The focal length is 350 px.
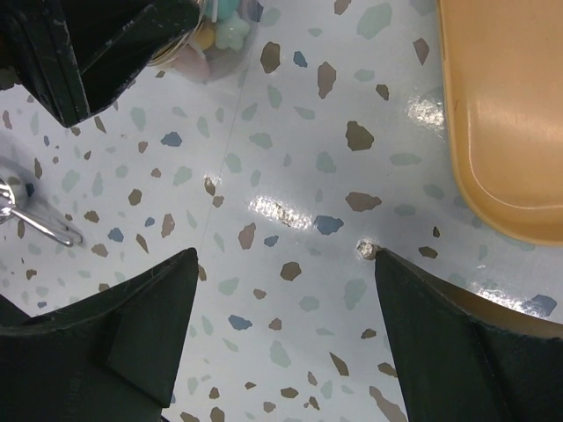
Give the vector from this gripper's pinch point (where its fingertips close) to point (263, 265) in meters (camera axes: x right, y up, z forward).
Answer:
(-0.016, -0.016, 0.093)

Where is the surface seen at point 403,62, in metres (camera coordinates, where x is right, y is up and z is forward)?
(0.064, 0.085, 0.191)

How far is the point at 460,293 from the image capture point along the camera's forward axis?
9.5 cm

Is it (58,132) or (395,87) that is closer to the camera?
(395,87)

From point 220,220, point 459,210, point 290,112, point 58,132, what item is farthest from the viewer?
point 58,132

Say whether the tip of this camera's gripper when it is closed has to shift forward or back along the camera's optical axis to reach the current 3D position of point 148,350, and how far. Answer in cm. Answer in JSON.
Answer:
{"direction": "back", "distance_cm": 5.2}

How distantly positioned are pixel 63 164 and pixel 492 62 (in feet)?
1.113

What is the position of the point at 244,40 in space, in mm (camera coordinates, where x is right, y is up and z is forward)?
(-29, 116, 227)

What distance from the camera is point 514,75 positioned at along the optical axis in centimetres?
16.9

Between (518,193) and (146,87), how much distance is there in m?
0.259

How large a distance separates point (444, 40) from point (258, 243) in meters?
0.163

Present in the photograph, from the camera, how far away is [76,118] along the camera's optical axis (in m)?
0.130

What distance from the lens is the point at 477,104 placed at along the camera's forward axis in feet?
0.580

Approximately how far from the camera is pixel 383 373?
21.8cm

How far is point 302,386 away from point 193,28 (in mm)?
234

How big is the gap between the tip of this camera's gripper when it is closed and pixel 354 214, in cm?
7.8

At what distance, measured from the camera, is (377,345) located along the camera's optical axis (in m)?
0.217

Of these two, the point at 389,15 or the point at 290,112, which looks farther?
the point at 290,112

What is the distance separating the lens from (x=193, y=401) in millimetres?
285

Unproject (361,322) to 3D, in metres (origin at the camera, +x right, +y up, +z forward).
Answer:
(0.046, -0.067, 0.219)

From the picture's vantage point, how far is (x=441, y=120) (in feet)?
0.614

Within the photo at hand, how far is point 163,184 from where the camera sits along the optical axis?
0.883ft

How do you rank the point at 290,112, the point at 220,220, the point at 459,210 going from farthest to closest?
1. the point at 220,220
2. the point at 290,112
3. the point at 459,210

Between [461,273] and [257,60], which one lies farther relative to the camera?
[257,60]

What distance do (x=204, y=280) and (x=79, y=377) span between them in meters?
0.201

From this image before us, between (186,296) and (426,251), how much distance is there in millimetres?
136

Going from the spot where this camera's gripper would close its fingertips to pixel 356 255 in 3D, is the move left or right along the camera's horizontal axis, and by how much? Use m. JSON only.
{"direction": "right", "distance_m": 0.044}
